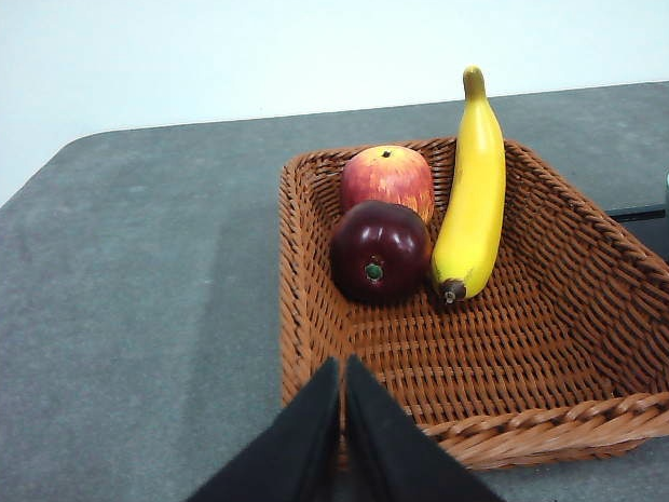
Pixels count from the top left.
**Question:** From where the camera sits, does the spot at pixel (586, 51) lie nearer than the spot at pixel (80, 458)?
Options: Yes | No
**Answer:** No

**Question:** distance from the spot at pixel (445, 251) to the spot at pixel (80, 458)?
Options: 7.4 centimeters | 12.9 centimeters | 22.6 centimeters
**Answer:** 22.6 centimeters

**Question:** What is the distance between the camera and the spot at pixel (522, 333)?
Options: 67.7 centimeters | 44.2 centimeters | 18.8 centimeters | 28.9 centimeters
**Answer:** 28.9 centimeters

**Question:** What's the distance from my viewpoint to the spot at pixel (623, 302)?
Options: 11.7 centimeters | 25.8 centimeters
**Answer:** 25.8 centimeters

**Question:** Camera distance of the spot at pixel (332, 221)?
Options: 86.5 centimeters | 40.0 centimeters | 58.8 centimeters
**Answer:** 40.0 centimeters

